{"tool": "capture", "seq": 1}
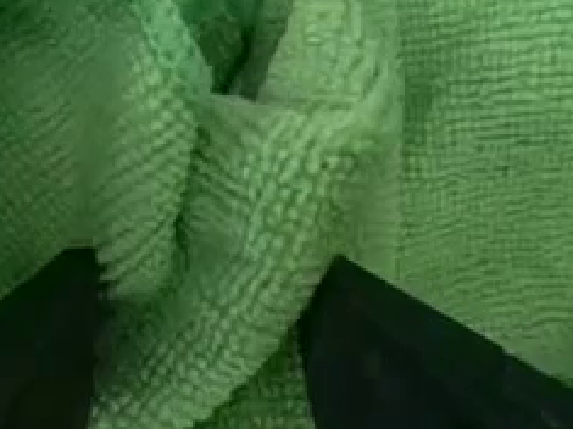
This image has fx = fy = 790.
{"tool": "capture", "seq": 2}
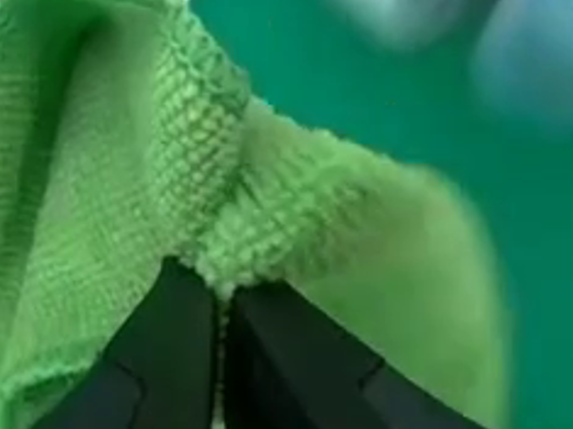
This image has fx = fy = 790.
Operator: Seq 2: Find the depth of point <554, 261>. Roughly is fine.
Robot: 33cm.
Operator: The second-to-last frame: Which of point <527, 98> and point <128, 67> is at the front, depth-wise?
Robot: Point <128, 67>.
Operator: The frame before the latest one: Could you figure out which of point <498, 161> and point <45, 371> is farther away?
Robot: Point <498, 161>.
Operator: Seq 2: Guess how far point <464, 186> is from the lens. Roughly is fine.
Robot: 34cm.
